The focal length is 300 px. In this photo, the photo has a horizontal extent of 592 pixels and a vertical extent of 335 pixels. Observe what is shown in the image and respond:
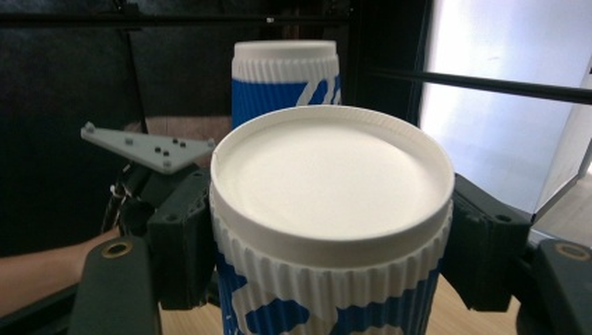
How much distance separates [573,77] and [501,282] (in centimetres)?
166.3

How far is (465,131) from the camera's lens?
5.552ft

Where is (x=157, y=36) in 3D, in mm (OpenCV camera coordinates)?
(-521, -496, 1139)

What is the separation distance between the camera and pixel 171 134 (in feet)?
4.223

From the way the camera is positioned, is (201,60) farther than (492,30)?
No

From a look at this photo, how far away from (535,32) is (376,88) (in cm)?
68.9

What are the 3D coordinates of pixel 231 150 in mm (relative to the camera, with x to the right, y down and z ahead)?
(-18, -5, 84)

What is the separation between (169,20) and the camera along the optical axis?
3.493ft

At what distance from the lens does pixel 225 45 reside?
1.269m

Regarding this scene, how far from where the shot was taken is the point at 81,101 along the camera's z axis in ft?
3.481

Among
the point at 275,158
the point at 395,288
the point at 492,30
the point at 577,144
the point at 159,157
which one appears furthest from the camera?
the point at 577,144

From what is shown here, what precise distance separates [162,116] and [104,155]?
10.46 inches

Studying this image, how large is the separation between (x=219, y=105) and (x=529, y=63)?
1.389 m

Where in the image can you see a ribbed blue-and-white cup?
[328,231]

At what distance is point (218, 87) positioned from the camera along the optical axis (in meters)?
1.321

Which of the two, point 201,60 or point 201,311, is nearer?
point 201,311

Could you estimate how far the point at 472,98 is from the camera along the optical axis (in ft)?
5.300

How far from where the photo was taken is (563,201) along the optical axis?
1.746m
